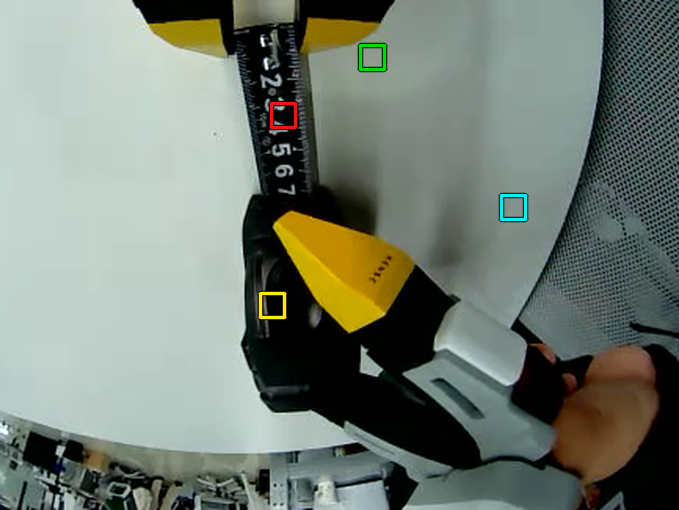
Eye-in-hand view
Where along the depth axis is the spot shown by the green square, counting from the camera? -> 123mm
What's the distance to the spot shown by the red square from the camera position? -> 119mm
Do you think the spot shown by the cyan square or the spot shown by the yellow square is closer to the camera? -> the spot shown by the yellow square
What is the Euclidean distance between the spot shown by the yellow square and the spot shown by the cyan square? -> 166mm
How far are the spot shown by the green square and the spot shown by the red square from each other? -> 47mm
